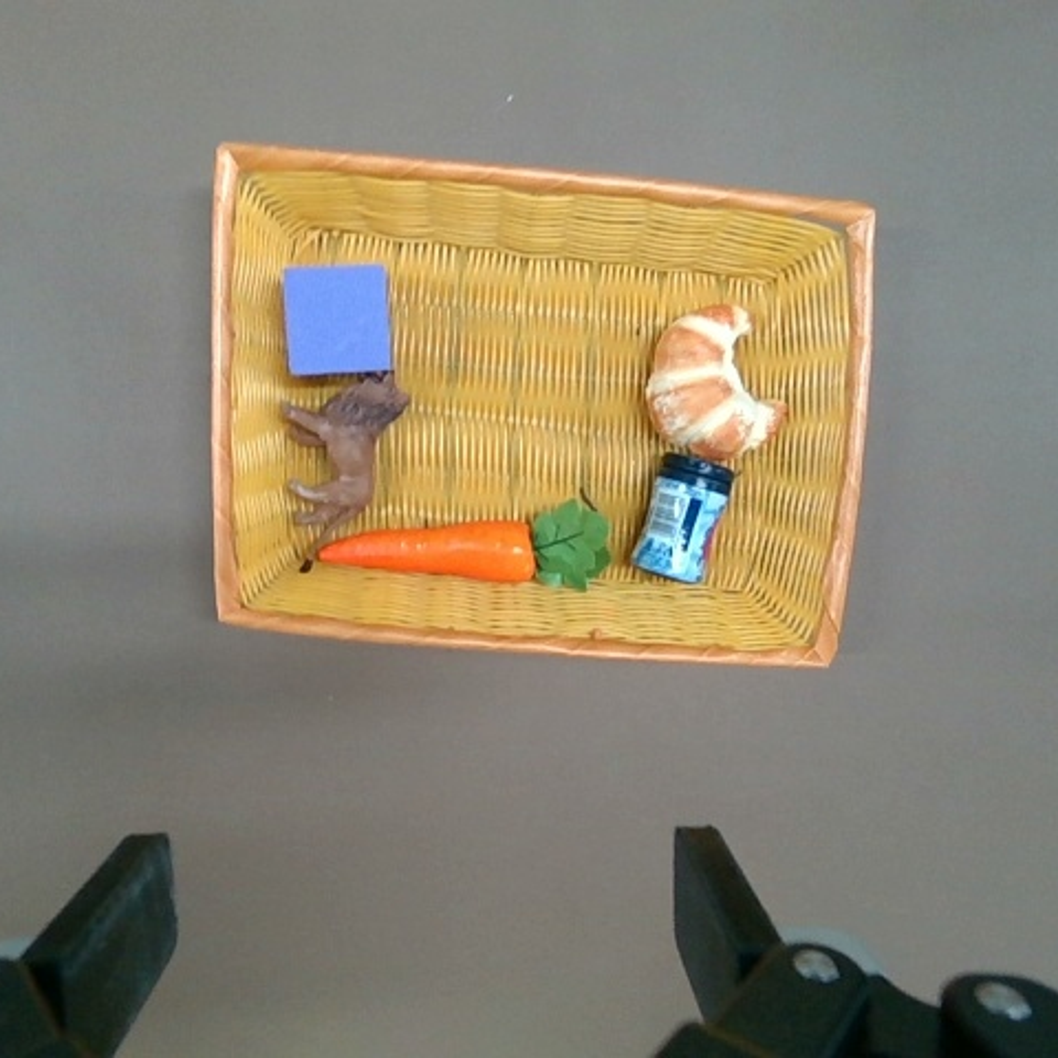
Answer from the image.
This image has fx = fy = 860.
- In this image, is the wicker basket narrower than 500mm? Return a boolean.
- True
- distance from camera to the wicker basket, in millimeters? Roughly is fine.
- 561mm
